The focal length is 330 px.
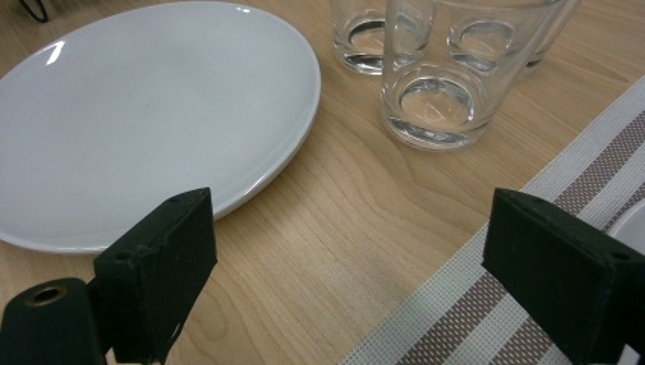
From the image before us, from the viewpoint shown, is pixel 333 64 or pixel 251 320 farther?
pixel 333 64

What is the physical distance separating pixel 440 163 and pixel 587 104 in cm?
10.6

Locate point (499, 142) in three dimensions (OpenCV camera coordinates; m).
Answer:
(0.102, -0.023, 0.187)

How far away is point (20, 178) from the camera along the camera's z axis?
6.80 inches

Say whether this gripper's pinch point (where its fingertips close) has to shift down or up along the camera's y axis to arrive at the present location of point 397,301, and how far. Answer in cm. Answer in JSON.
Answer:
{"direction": "down", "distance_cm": 4.3}

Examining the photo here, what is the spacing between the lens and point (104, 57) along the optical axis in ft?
0.758

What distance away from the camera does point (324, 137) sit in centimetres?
19.6

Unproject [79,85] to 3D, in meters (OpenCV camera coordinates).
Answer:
(-0.160, -0.065, 0.218)

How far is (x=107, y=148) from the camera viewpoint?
192mm

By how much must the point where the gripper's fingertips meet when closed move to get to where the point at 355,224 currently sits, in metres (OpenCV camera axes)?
(0.008, 0.012, 0.050)

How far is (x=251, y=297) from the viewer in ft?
0.477

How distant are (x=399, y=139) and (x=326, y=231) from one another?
0.072 meters

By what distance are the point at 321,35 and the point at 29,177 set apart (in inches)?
8.20

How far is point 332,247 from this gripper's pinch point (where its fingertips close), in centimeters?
5.0

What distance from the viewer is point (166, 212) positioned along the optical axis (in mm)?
80

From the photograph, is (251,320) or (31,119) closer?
(251,320)

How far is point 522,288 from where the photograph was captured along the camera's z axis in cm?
8.0

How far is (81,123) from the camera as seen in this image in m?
0.202

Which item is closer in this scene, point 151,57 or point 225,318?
point 225,318

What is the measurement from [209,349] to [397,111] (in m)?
0.144

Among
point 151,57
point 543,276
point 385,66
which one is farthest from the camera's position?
point 151,57

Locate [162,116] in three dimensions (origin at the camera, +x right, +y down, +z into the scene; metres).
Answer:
(-0.098, -0.041, 0.203)

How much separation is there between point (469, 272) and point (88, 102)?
0.243 m

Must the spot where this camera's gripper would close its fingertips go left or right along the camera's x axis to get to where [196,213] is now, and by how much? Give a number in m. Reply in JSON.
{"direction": "left", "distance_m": 0.040}

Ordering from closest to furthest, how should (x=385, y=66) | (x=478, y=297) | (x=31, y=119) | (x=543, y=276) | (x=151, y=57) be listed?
(x=543, y=276)
(x=478, y=297)
(x=385, y=66)
(x=31, y=119)
(x=151, y=57)

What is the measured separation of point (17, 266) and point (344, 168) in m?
0.170

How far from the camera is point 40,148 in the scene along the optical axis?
0.189m
